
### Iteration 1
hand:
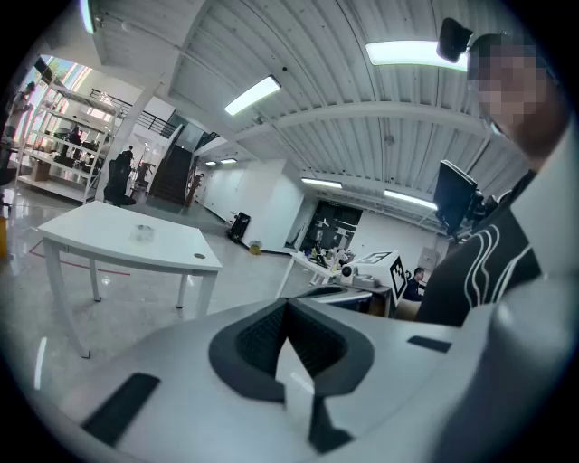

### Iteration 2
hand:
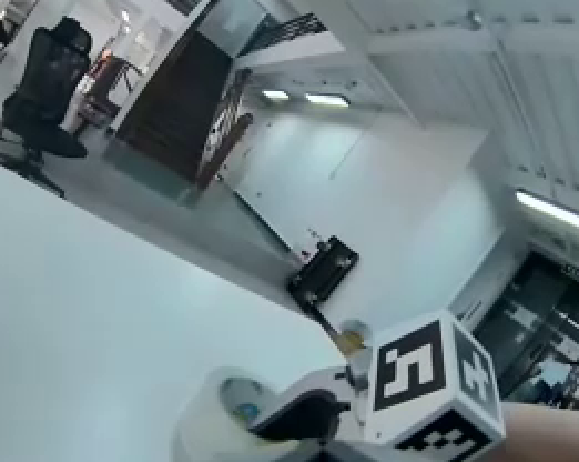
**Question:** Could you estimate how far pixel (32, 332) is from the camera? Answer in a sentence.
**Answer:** Relative to the camera, pixel (32, 332) sits at a depth of 26 cm.

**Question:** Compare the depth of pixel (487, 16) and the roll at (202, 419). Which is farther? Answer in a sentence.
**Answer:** Between pixel (487, 16) and the roll at (202, 419), the one lying at greater depth is pixel (487, 16).

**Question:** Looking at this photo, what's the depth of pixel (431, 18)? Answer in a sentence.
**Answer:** In camera coordinates, pixel (431, 18) has a depth of 242 cm.

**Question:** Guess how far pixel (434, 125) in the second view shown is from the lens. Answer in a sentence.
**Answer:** Relative to the camera, pixel (434, 125) in the second view shown sits at a depth of 366 cm.

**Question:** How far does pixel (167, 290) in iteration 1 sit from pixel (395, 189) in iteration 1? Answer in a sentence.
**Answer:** Pixel (167, 290) in iteration 1 lies at a distance from pixel (395, 189) in iteration 1 of about 415 cm.

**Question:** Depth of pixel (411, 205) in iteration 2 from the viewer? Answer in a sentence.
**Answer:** Seen from the camera, pixel (411, 205) in iteration 2 lies at a depth of 342 cm.

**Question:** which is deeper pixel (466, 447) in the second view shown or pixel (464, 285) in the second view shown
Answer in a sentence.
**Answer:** Comparing pixel (466, 447) in the second view shown with pixel (464, 285) in the second view shown, the object at greater depth is pixel (464, 285) in the second view shown.

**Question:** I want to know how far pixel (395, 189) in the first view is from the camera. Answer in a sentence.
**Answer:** The camera is separated from pixel (395, 189) in the first view by 249 cm.

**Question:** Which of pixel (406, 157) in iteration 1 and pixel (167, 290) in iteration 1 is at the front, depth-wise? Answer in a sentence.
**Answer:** Out of pixel (406, 157) in iteration 1 and pixel (167, 290) in iteration 1, closest to the camera is pixel (167, 290) in iteration 1.

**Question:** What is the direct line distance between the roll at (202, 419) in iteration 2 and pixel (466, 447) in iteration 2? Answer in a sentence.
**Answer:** From the roll at (202, 419) in iteration 2 to pixel (466, 447) in iteration 2 it is 19 cm.

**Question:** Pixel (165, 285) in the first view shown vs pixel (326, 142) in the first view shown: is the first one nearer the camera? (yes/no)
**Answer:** yes

